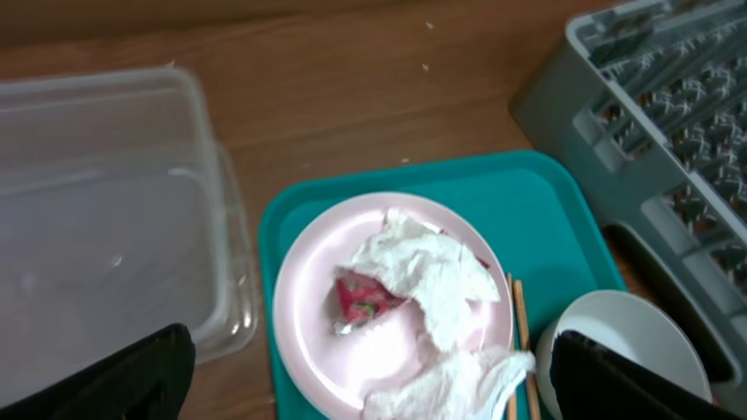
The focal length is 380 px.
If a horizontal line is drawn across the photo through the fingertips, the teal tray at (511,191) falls above it.
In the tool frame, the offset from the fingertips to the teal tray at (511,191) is 5.3 inches to the right, 2.9 inches down and 10.6 inches forward.
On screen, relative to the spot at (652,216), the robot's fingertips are lower.
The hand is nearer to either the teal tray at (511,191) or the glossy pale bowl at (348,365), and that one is the glossy pale bowl.
